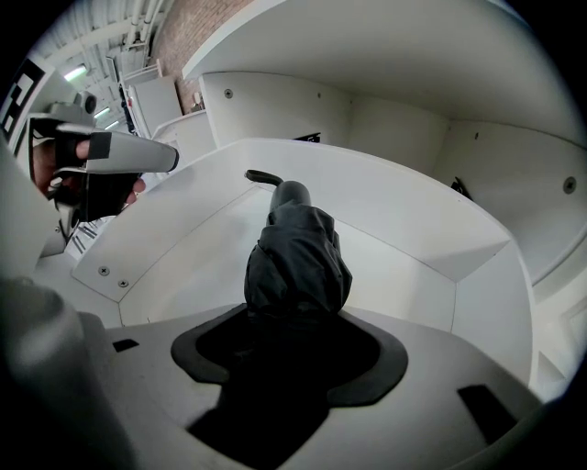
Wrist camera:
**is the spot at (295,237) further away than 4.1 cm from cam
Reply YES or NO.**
YES.

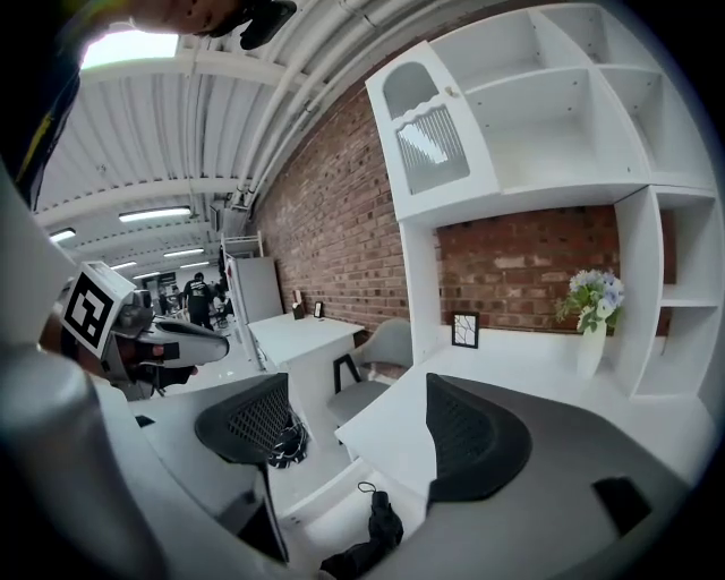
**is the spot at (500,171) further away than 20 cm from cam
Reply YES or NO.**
YES.

